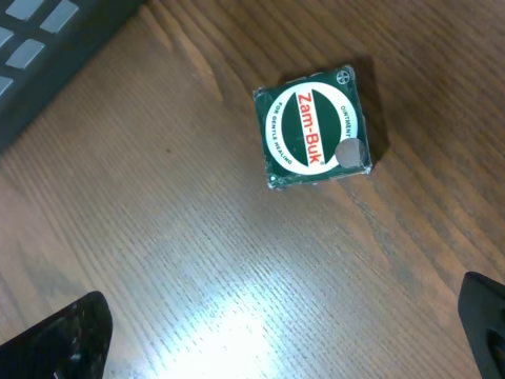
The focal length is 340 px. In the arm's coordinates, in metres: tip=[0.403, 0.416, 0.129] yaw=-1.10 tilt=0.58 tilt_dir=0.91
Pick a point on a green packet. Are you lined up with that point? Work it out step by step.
Green packet: pixel (309, 110)
Going straight down, the gripper lands at: (329, 260)
Error right in the image ~ -0.008 m
Error up in the image ~ 0.092 m
Image right, in the arm's axes = (cos(yaw), sin(yaw)) = (cos(-1.10), sin(-1.10)) = (0.454, -0.891)
Image up, in the arm's axes = (-sin(yaw), cos(yaw)) = (0.891, 0.454)
Move = error right * image right + error up * image up = -0.008 * (0.454, -0.891) + 0.092 * (0.891, 0.454) = (0.078, 0.049) m
Target = tip + move = (0.403, 0.416) + (0.078, 0.049) = (0.481, 0.465) m
Distance to move = sqrt(0.078**2 + 0.049**2) = 0.092 m
Lined up (within 0.02 m)? 0.092 >= 0.02, so no
